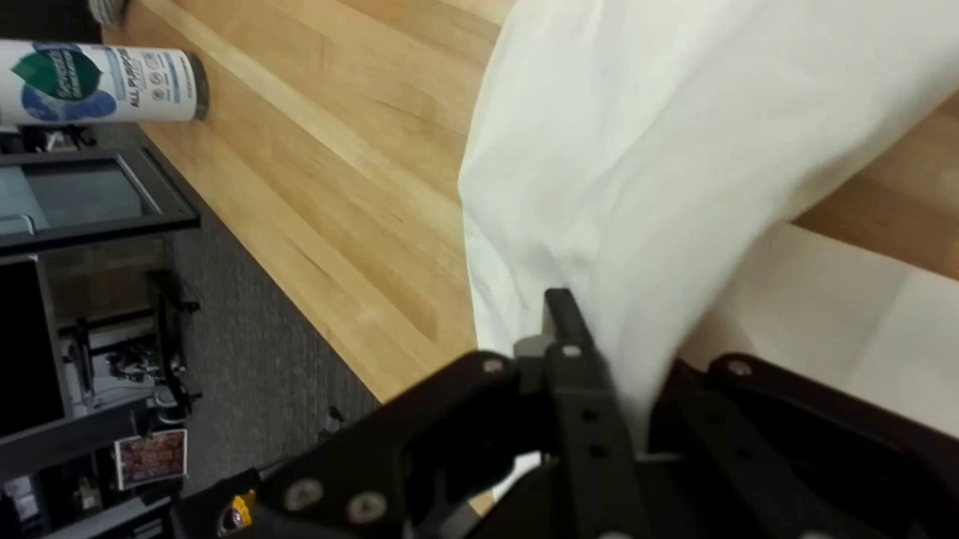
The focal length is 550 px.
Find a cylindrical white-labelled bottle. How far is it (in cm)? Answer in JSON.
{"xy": [142, 84], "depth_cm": 52.3}
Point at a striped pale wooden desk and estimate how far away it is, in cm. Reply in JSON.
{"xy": [359, 150], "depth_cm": 40.9}
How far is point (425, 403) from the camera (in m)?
0.10
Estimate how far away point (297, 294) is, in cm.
53.4
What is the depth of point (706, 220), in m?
0.13
